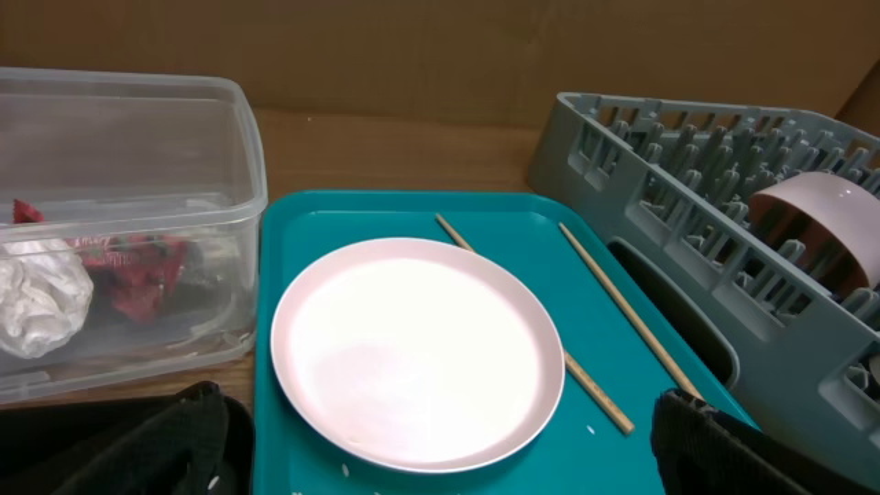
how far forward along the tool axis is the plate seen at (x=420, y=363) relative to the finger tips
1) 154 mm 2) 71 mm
1

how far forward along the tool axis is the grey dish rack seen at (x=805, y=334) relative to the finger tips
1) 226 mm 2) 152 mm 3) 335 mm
2

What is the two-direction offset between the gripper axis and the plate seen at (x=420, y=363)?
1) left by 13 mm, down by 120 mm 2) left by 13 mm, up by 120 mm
1

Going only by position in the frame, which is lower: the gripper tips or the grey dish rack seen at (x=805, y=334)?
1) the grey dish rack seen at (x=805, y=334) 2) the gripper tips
2

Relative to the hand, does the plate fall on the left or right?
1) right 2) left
2

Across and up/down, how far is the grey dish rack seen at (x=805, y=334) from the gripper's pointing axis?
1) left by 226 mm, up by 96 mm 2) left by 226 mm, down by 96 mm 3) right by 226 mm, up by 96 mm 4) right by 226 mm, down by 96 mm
4

